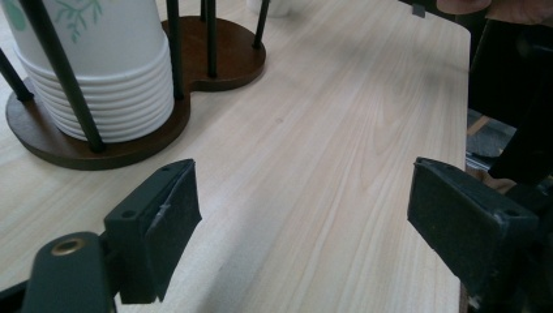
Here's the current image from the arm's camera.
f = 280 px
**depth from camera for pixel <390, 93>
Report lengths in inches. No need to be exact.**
approx. 11 inches

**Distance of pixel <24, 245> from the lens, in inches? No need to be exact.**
approx. 5 inches

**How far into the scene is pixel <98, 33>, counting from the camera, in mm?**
approx. 122 millimeters

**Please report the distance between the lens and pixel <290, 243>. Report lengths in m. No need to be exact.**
approx. 0.16 meters

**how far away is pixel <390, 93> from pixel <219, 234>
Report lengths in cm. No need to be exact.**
approx. 22 centimeters

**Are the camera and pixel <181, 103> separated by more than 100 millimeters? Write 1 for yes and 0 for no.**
1

